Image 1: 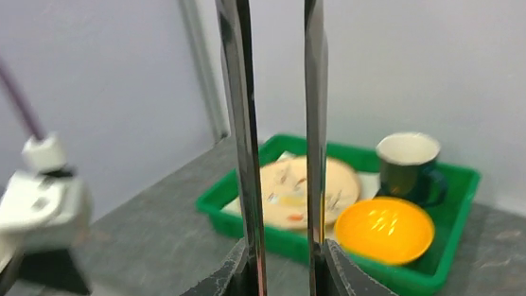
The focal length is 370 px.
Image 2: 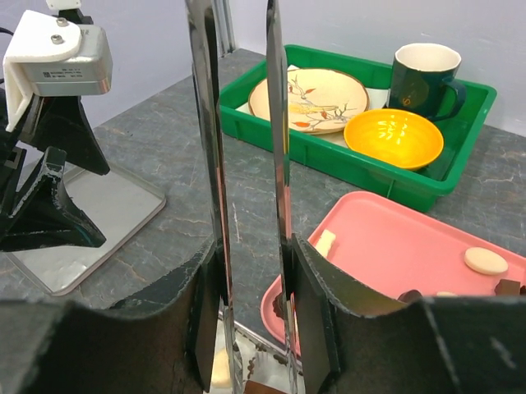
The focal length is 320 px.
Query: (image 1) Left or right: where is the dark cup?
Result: right
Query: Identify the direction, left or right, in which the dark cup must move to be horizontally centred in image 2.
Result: left
